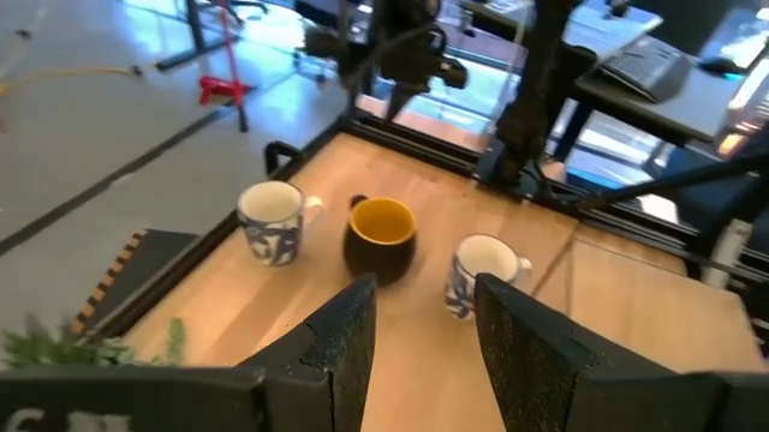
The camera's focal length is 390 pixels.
Along the camera's left-right direction, which way would the spiky green plant at pixel [36, 348] have to move to get farther from the yellow-lined mug at pixel [367, 253]: left or right? Answer: Left.
Suppose the image were accidentally flipped horizontally. Would the yellow-lined mug at pixel [367, 253] then show up to the right or left of the spiky green plant at pixel [36, 348]? Answer: Left.
Which fits the blank to make this true, closer to or farther from: 'the yellow-lined mug at pixel [367, 253] is ___ the camera than the spiky green plant at pixel [36, 348]'? Answer: Farther from.
